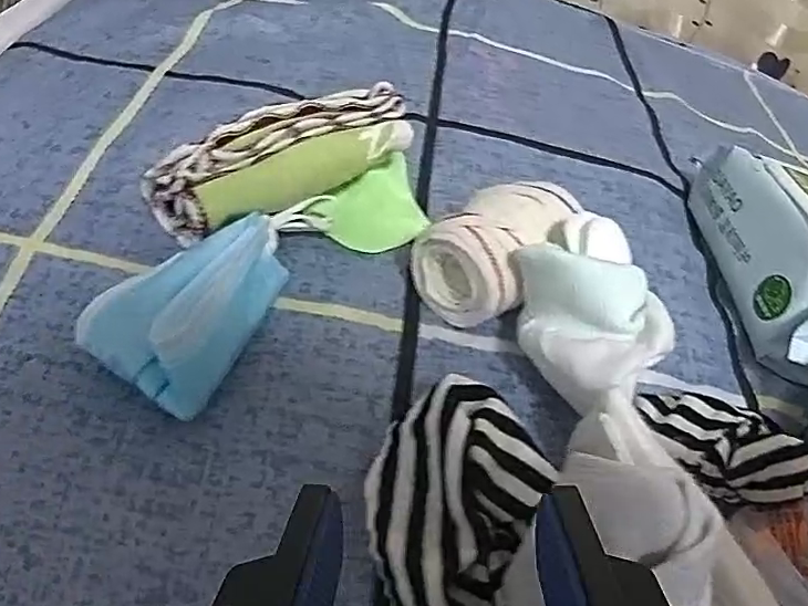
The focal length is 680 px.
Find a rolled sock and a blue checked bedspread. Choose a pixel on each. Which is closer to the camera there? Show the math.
Rolled sock: pixel (493, 244), depth ≈ 25.6 cm
Blue checked bedspread: pixel (49, 474), depth ≈ 18.9 cm
Comparison: 18.9 < 25.6
Answer: blue checked bedspread
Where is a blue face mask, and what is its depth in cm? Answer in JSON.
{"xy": [184, 322], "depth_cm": 20.7}
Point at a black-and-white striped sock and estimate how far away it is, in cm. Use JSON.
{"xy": [448, 510], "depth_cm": 19.5}
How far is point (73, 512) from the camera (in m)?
0.18
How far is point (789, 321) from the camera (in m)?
0.29
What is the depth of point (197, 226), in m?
0.24
